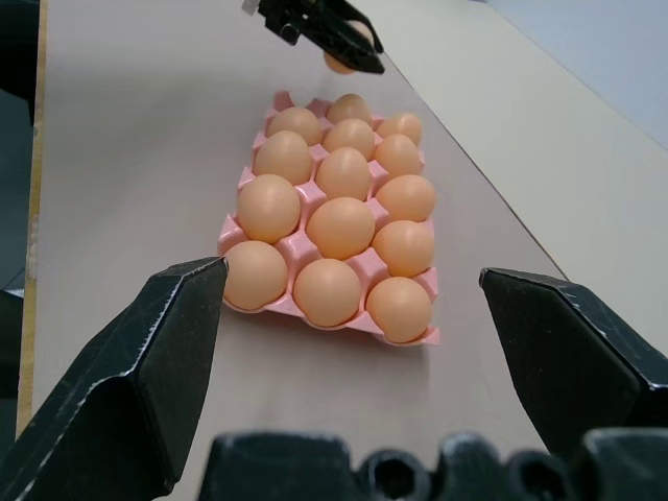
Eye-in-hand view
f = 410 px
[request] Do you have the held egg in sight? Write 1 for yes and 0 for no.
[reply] 1
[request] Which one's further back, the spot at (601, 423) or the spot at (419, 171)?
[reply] Probably the spot at (419, 171).
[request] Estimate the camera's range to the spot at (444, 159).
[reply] Estimated at 40.2 cm.
